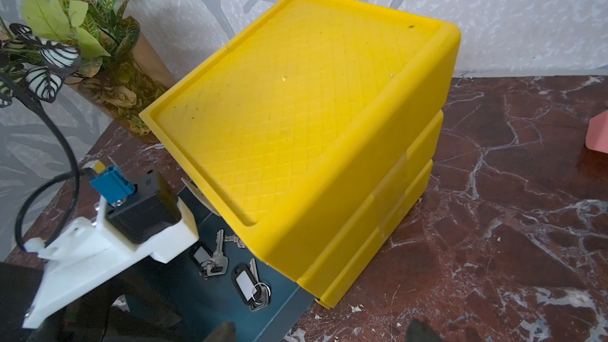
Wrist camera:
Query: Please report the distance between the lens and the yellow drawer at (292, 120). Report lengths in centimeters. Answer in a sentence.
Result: It's about 18.3 centimetres away.
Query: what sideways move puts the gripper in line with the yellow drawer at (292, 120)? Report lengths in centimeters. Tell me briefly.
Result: Probably 2.2 centimetres left.
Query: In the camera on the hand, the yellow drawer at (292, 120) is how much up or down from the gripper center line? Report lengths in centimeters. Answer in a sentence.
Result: It's 4.6 centimetres up.
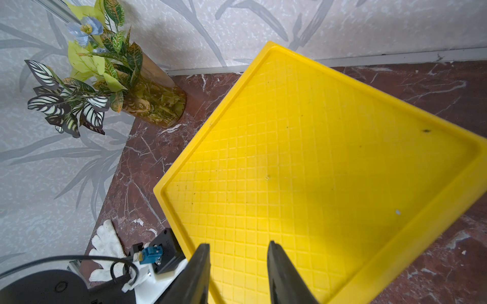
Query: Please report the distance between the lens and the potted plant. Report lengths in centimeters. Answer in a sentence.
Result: It's about 40.8 centimetres away.
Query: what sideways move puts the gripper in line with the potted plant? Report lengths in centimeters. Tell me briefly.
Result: Probably 25.4 centimetres left.
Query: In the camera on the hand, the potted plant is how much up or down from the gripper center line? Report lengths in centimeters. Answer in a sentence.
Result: It's 3.8 centimetres up.
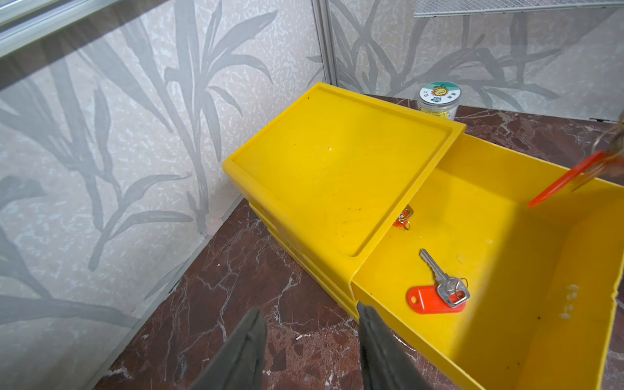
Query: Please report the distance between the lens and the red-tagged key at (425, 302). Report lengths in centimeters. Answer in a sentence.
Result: It's about 20.1 centimetres away.
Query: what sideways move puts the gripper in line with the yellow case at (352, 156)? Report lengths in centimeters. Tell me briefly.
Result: Probably 4.4 centimetres right.
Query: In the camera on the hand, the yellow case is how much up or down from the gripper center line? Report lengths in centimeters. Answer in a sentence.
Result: It's 1.7 centimetres up.
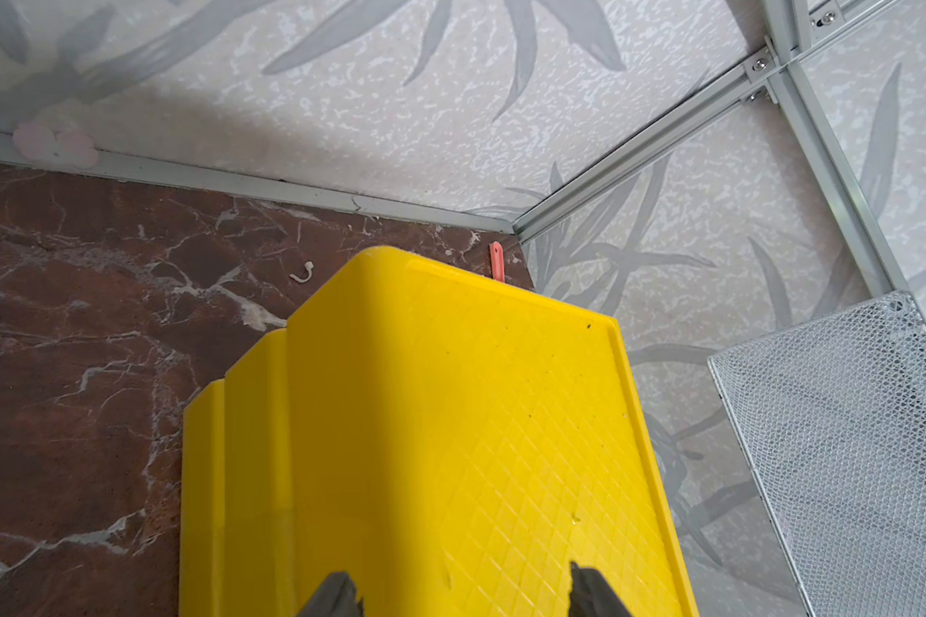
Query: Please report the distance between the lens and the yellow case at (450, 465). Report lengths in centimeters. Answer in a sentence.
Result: It's about 14.6 centimetres away.
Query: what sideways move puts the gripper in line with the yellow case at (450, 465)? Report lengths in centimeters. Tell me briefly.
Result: Probably 0.4 centimetres left.
